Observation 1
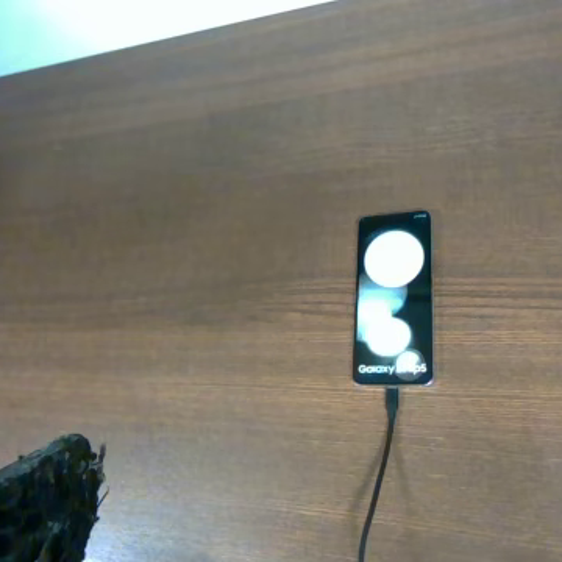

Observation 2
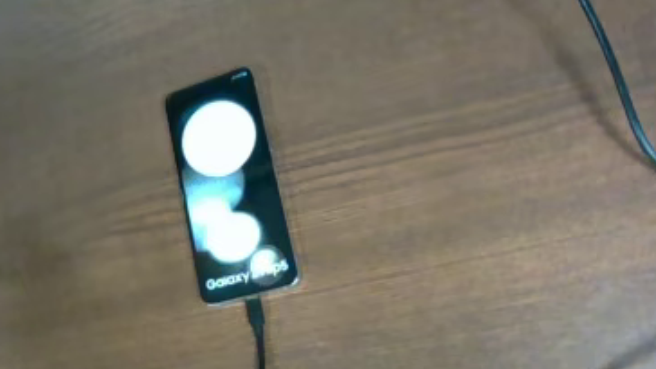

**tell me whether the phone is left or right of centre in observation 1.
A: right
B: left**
A

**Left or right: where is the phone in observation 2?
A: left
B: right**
A

